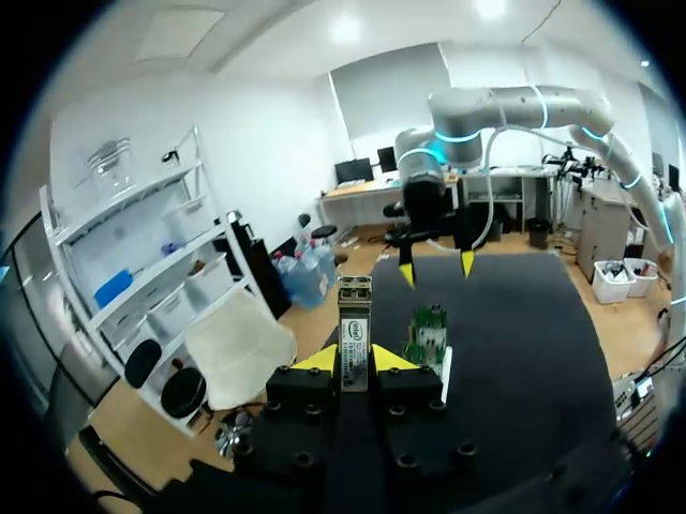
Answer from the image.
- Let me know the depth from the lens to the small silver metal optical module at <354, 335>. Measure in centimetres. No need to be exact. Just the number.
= 11
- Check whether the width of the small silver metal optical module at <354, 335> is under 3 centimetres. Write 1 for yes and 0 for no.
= 1
